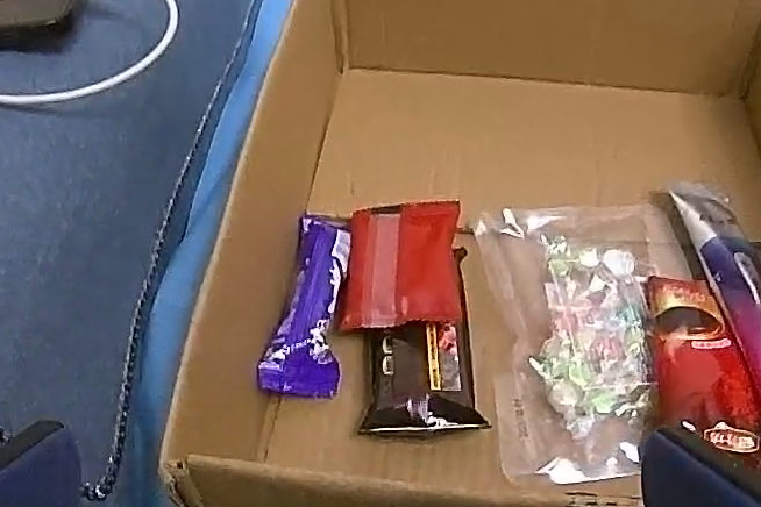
If the photo were rotated 180 degrees, which side of the purple candy bar would the glossy red foil snack packet at (x=703, y=380) be on, right or left? Answer in JSON.
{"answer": "left"}
After mirroring the image left-to-right, would the glossy red foil snack packet at (x=703, y=380) sit to the right or left of the purple candy bar? Answer in JSON.
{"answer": "left"}
